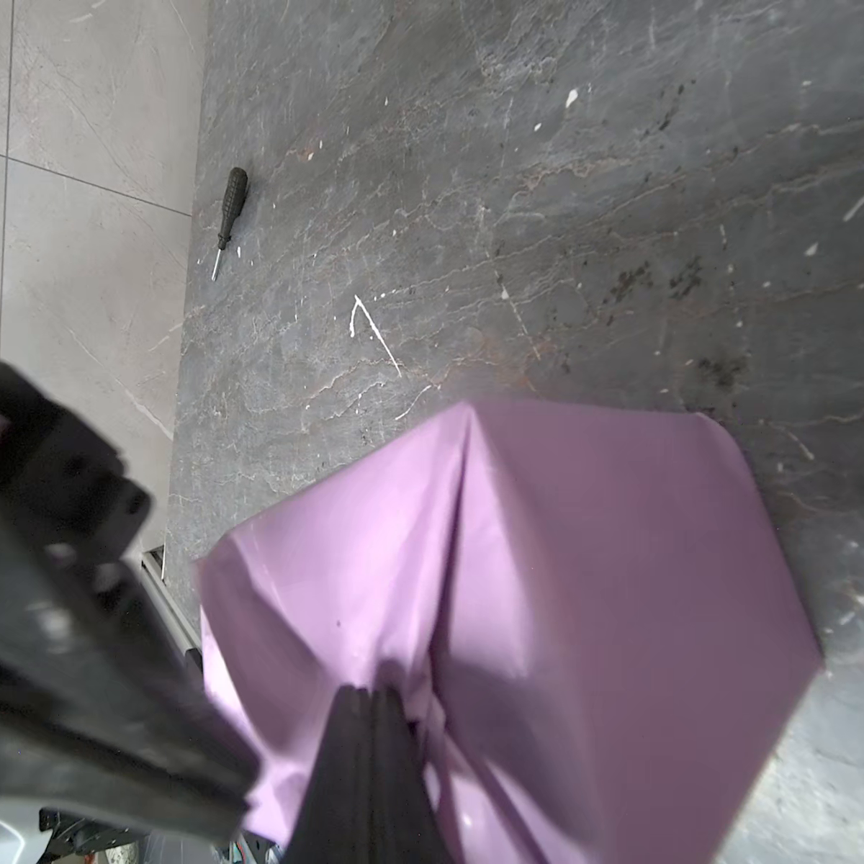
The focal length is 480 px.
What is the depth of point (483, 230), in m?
0.240
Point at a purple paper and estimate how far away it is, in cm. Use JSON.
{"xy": [533, 568], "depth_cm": 7.3}
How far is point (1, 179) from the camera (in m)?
0.527
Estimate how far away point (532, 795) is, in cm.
6.9
